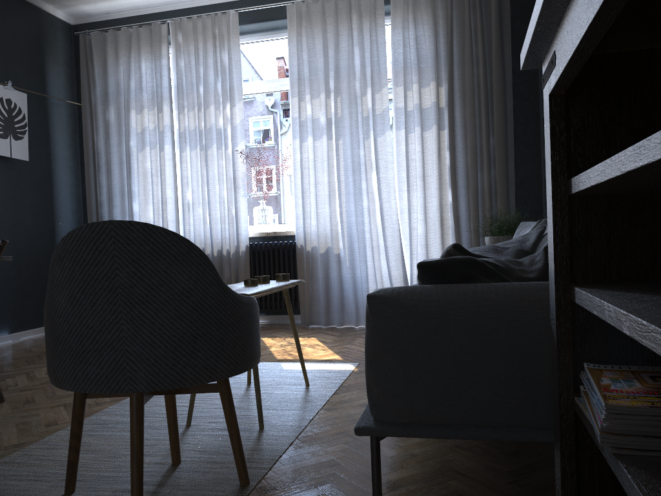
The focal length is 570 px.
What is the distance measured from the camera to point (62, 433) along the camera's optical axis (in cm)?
231

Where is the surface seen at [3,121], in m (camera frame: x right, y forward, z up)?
(-2.62, 4.58, 1.08)

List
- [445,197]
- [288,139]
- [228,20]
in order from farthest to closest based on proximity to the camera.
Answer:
[288,139] → [228,20] → [445,197]

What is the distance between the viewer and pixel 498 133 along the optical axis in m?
4.50

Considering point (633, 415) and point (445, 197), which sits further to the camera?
point (445, 197)

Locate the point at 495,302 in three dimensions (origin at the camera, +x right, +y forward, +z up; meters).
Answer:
(0.43, 1.48, -0.12)

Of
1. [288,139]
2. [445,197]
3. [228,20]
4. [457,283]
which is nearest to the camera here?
[457,283]

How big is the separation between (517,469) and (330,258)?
3241 mm

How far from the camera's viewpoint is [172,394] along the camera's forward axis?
1739 mm

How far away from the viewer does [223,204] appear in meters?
5.07

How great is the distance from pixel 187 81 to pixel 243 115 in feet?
1.95

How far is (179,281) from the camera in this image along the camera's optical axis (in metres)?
1.52

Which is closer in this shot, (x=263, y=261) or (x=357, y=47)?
(x=357, y=47)

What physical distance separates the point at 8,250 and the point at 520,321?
455 centimetres

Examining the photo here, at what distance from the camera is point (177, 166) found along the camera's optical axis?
5186mm

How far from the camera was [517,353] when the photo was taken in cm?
143

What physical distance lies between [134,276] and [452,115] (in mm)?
3633

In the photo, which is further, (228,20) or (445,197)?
(228,20)

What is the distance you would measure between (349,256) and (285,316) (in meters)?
0.88

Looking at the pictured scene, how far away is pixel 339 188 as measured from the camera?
4.80 meters

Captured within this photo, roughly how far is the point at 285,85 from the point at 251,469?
13.6 ft

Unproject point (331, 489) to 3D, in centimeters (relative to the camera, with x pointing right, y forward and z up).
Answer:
(0, 169, -69)

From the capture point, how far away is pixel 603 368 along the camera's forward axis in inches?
46.2
